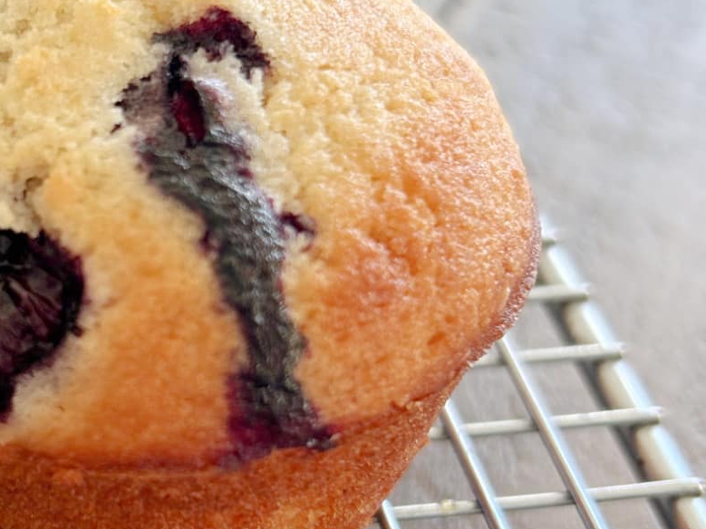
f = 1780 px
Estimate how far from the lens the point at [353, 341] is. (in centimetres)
15.7 cm.
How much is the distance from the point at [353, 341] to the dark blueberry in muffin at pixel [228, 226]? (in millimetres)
15 mm.
